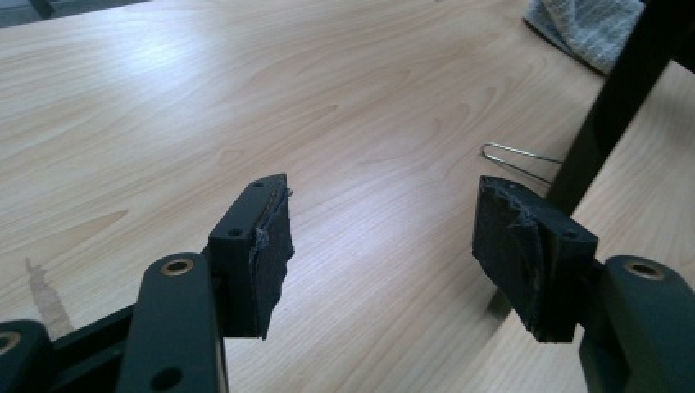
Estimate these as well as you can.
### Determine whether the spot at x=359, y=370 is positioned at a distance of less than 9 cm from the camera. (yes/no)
no

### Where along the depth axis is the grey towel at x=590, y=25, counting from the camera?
about 42.0 cm

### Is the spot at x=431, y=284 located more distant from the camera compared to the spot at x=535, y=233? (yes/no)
yes

